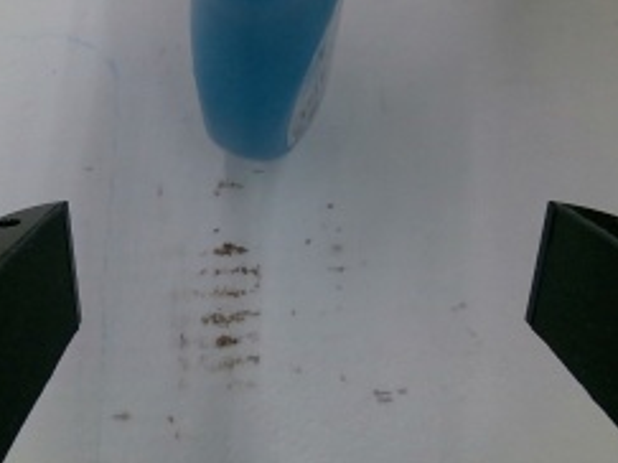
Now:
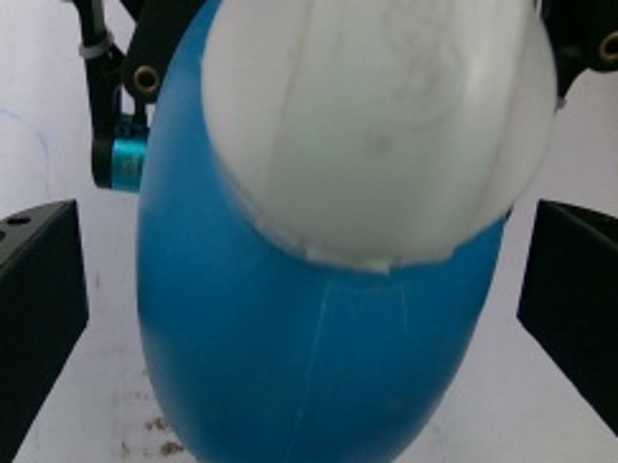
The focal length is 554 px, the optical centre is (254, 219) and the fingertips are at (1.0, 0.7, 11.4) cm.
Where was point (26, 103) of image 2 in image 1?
[98, 33]
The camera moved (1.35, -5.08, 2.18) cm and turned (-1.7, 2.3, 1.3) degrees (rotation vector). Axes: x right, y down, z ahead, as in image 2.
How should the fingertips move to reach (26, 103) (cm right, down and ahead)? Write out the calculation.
In image 1: (98, 33)
Lens distortion: small
Without the rotation = (98, 33) rotated by (1.7, -2.3, -1.3) degrees = (67, 16)
Disparity in y = 16 − 103 = -87 px
Pixels from centre = 16 − 219 = -203 px
Depth = (focal length × move down − pixels from centre × move ahead) ÷ disparity = (554 × (-5.08) − (-203) × 2.18) ÷ (-87) = (-2814.32 − (-442.54)) ÷ (-87) = -2371.78 ÷ (-87) = 27.3 cm
Right of the camera = (x − centre x) × depth ÷ focal length = (26 − 254) × 27.3 ÷ 554 = -11.2 cm
Down from the camera = (y − centre y) × depth ÷ focal length = (103 − 219) × 27.3 ÷ 554 = -5.7 cm
Offset = (right, down, depth) − fingertips = (-11.2, -5.7, 27.3) − (1.0, 0.7, 11.4) = (-12.2, -6.4, 15.9) cm
Would closing now pinch that exact spot? no
